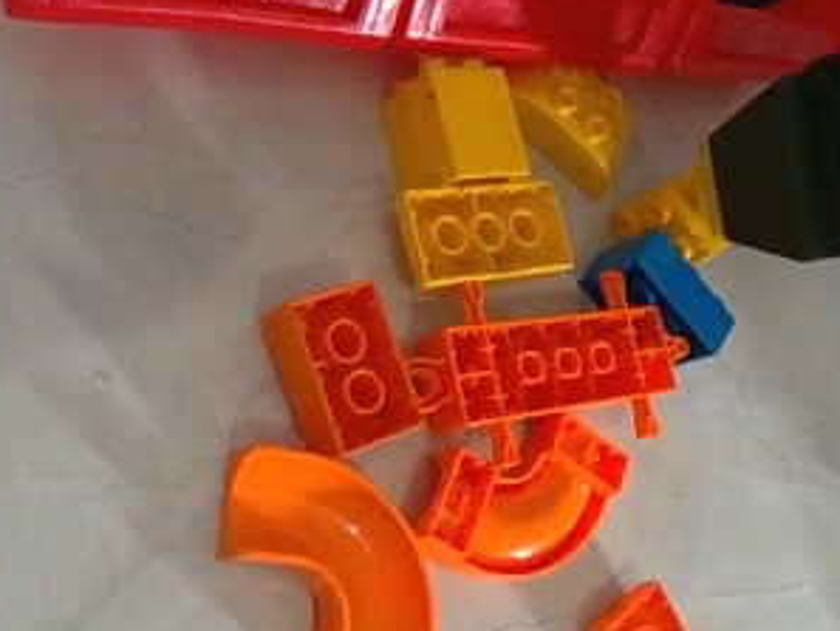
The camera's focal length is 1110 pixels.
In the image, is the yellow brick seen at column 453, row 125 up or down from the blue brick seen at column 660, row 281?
up
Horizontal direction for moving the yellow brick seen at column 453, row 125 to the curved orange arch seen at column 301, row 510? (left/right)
left
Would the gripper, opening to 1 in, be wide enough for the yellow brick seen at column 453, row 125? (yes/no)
no
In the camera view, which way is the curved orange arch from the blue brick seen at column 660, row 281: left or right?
left
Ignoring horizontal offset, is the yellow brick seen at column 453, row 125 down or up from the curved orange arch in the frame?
up
